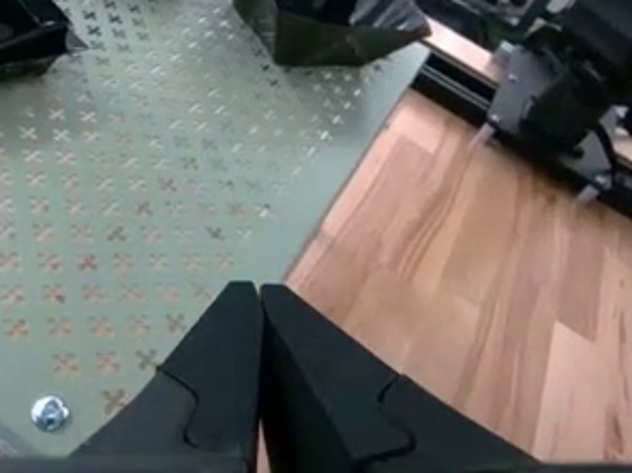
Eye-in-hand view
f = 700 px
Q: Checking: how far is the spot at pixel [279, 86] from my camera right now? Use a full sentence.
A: The z-distance from the camera to the spot at pixel [279, 86] is 30 cm.
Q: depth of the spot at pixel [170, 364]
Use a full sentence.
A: The distance from the camera to the spot at pixel [170, 364] is 8 cm.
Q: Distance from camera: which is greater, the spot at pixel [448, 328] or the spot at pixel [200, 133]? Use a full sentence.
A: Comparing how far the spot at pixel [448, 328] and the spot at pixel [200, 133] are from the camera, the farther is the spot at pixel [448, 328].
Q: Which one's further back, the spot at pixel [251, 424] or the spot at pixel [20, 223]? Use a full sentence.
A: Between the spot at pixel [251, 424] and the spot at pixel [20, 223], the greater distance from the camera belongs to the spot at pixel [20, 223].
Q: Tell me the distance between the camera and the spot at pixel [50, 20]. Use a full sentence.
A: The camera depth at the spot at pixel [50, 20] is 23 cm.
